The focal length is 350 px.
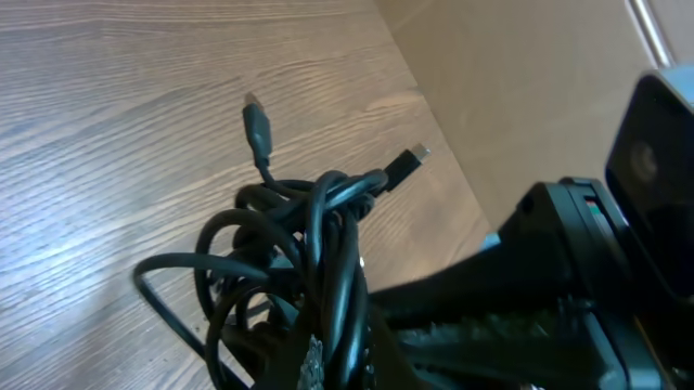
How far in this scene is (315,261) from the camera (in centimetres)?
9.1

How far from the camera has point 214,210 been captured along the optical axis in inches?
17.53

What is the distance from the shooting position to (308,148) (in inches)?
22.98

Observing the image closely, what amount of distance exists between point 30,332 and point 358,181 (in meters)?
0.360

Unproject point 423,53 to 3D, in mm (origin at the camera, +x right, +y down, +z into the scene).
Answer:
(185, -348, 862)

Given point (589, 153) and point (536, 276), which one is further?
point (589, 153)

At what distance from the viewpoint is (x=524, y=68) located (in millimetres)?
754

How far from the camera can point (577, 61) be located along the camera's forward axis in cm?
69.6

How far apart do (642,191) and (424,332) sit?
7.1 centimetres

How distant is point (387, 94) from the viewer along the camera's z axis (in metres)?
0.794

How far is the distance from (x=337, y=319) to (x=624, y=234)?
104 mm

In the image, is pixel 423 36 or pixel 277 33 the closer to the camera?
pixel 277 33

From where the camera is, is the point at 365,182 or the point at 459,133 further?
the point at 459,133

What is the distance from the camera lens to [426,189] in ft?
2.592

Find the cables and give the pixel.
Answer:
(291, 232)

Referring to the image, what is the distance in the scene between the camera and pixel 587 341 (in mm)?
93

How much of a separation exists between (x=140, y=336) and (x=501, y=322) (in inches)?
14.74

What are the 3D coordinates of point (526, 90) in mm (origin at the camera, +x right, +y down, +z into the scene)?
(391, -230, 768)
